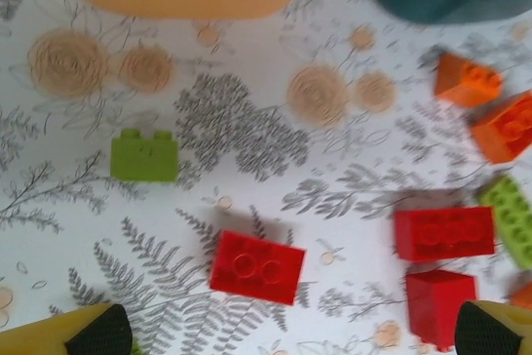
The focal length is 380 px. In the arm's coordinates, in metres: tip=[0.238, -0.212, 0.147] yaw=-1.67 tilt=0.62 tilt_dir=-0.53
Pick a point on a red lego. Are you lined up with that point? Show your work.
Red lego: at (252, 267)
Going straight down, the gripper lands at: (228, 267)
Gap right in the image ≈ 0.013 m
Gap up in the image ≈ -0.001 m
Image right, in the arm's axes = (cos(yaw), sin(yaw)) = (cos(-1.67), sin(-1.67)) = (-0.099, -0.995)
Image up, in the arm's axes = (-sin(yaw), cos(yaw)) = (0.995, -0.099)
Move = gap right * image right + gap up * image up = 0.013 * (-0.099, -0.995) + (-0.001) * (0.995, -0.099) = (-0.002, -0.013) m
Target = tip + move = (0.238, -0.212) + (-0.002, -0.013) = (0.236, -0.225) m
Length of the move = sqrt((-0.002)^2 + (-0.013)^2) = 0.013 m
Lined up (within 0.02 m)? 0.013 < 0.02, so yes
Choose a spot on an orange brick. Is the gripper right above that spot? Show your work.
Orange brick: at (503, 134)
Going straight down, the gripper lands at: (228, 267)
Gap right in the image ≈ 0.189 m
Gap up in the image ≈ 0.082 m
Image right, in the arm's axes = (cos(yaw), sin(yaw)) = (cos(-1.67), sin(-1.67)) = (-0.099, -0.995)
Image up, in the arm's axes = (-sin(yaw), cos(yaw)) = (0.995, -0.099)
Move = gap right * image right + gap up * image up = 0.189 * (-0.099, -0.995) + 0.082 * (0.995, -0.099) = (0.063, -0.196) m
Target = tip + move = (0.238, -0.212) + (0.063, -0.196) = (0.301, -0.408) m
Length of the move = sqrt(0.063^2 + (-0.196)^2) = 0.206 m
Lined up (within 0.02 m)? 0.206 >= 0.02, so no
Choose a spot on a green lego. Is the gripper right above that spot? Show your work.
Green lego: at (527, 241)
Going straight down, the gripper lands at: (228, 267)
Gap right in the image ≈ 0.212 m
Gap up in the image ≈ 0.007 m
Image right, in the arm's axes = (cos(yaw), sin(yaw)) = (cos(-1.67), sin(-1.67)) = (-0.099, -0.995)
Image up, in the arm's axes = (-sin(yaw), cos(yaw)) = (0.995, -0.099)
Move = gap right * image right + gap up * image up = 0.212 * (-0.099, -0.995) + 0.007 * (0.995, -0.099) = (-0.014, -0.212) m
Target = tip + move = (0.238, -0.212) + (-0.014, -0.212) = (0.224, -0.424) m
Length of the move = sqrt((-0.014)^2 + (-0.212)^2) = 0.212 m
Lined up (within 0.02 m)? 0.212 >= 0.02, so no
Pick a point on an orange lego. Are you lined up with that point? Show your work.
Orange lego: at (469, 83)
Going straight down, the gripper lands at: (228, 267)
Gap right in the image ≈ 0.154 m
Gap up in the image ≈ 0.112 m
Image right, in the arm's axes = (cos(yaw), sin(yaw)) = (cos(-1.67), sin(-1.67)) = (-0.099, -0.995)
Image up, in the arm's axes = (-sin(yaw), cos(yaw)) = (0.995, -0.099)
Move = gap right * image right + gap up * image up = 0.154 * (-0.099, -0.995) + 0.112 * (0.995, -0.099) = (0.096, -0.164) m
Target = tip + move = (0.238, -0.212) + (0.096, -0.164) = (0.334, -0.376) m
Length of the move = sqrt(0.096^2 + (-0.164)^2) = 0.190 m
Lined up (within 0.02 m)? 0.190 >= 0.02, so no
